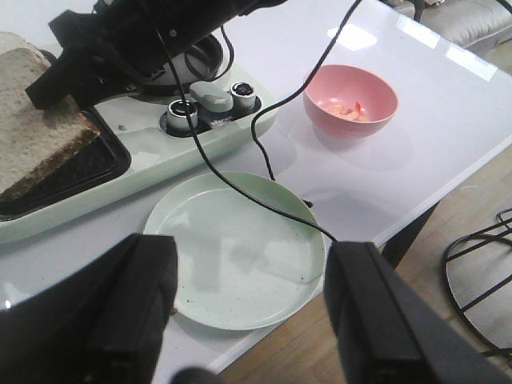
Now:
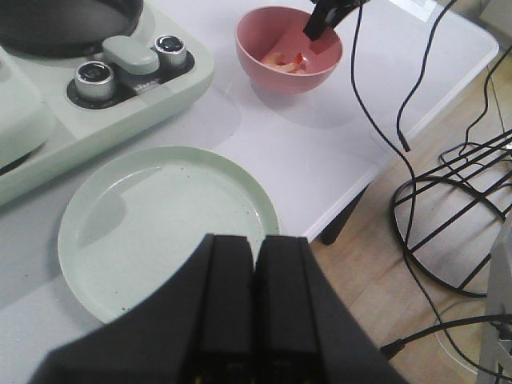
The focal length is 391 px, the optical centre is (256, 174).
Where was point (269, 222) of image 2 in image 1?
[315, 243]
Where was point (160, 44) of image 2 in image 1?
[235, 89]
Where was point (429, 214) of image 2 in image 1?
[483, 273]
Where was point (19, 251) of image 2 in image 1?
[111, 245]
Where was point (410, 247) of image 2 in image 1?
[461, 306]
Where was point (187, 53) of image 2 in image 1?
[256, 97]
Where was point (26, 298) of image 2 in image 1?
hidden
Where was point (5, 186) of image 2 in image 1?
[109, 190]
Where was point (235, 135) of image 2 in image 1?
[290, 168]
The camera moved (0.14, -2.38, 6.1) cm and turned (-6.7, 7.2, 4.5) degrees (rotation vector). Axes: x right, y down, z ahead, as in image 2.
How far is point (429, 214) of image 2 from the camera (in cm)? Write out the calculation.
In image 1: (483, 273)
Lens distortion: small
Corrected for the turn = (483, 273) rotated by (6.7, -7.2, -4.5) degrees = (423, 206)
Disparity in y = 206 - 214 = -8 px, too small to triangulate
Estimated depth ≈ 143.5 cm
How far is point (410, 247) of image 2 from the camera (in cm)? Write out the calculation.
In image 1: (461, 306)
Lens distortion: small
Corrected for the turn = (461, 306) rotated by (6.7, -7.2, -4.5) degrees = (404, 238)
Disparity in y = 238 - 247 = -9 px, too small to triangulate
Estimated depth ≈ 132.6 cm
